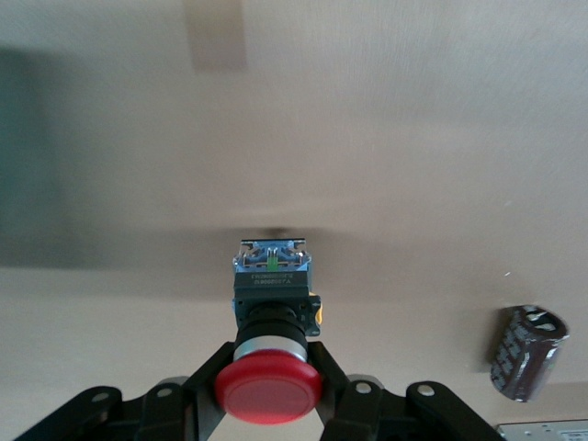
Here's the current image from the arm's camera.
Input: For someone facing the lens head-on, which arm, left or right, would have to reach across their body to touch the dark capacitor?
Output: right
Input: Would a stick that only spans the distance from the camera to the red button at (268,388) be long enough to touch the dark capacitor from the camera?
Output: no
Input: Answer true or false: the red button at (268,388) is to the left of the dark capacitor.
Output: true
